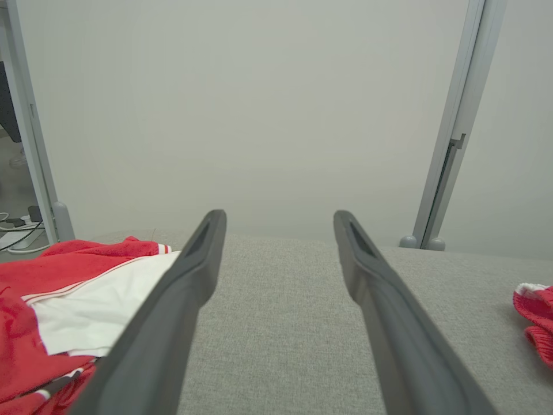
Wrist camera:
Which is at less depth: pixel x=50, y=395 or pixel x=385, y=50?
Pixel x=50, y=395.
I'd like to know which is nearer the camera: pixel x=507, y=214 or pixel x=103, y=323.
Pixel x=103, y=323.
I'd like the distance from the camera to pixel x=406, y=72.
0.558m.
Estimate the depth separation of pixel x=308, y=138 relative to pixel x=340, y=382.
0.420m.
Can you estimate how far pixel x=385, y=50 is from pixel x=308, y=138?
0.235m.
